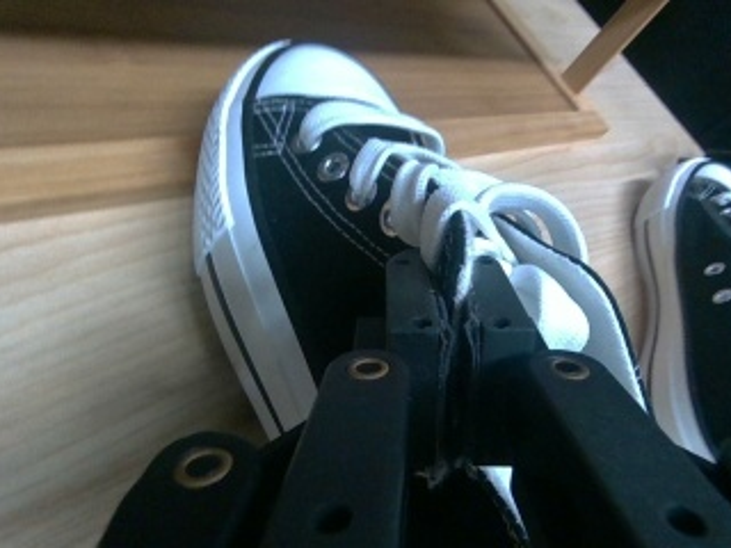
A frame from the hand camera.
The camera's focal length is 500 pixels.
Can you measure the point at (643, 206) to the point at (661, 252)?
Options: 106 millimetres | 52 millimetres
52 millimetres
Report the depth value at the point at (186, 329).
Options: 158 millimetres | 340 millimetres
158 millimetres
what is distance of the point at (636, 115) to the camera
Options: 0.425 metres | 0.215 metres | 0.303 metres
0.425 metres
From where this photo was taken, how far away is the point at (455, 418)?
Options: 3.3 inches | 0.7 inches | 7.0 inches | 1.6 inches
3.3 inches
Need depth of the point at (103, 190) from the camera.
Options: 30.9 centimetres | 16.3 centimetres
16.3 centimetres
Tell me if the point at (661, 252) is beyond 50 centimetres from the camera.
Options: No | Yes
No
